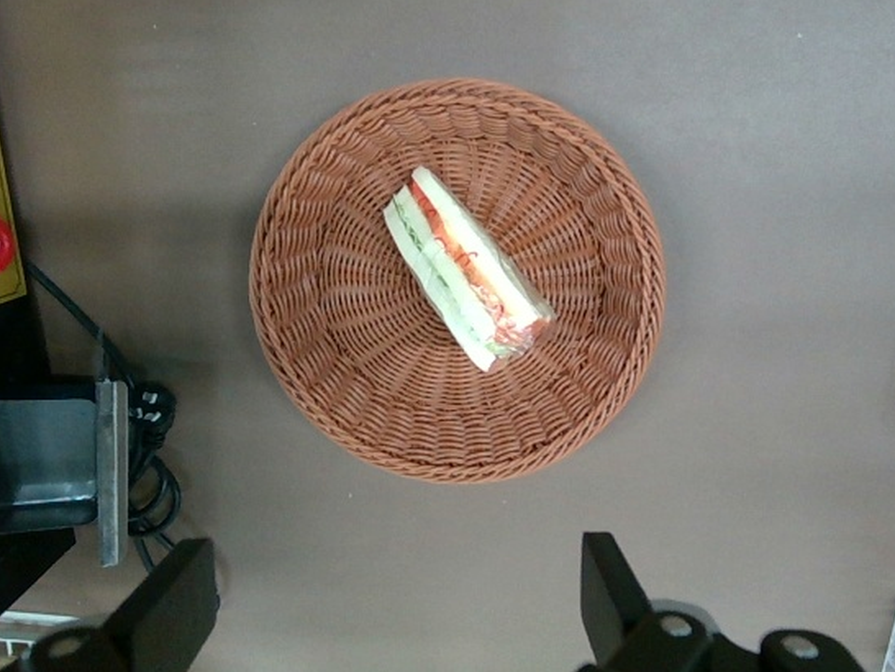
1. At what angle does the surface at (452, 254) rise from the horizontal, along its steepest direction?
approx. 40°
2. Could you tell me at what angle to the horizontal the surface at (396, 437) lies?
approx. 50°
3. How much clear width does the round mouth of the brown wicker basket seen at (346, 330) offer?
approx. 27.1 cm
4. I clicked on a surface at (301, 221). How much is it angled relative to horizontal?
approx. 61°
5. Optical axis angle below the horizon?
approx. 73°
